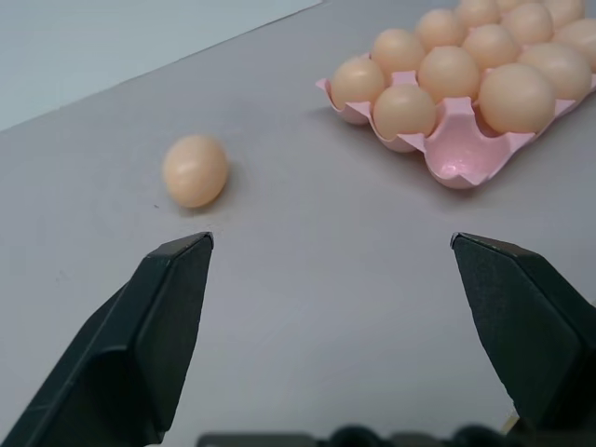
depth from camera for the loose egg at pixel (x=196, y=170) I'd estimate 208 millimetres.
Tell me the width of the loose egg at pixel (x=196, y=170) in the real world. Approximately 39 millimetres.
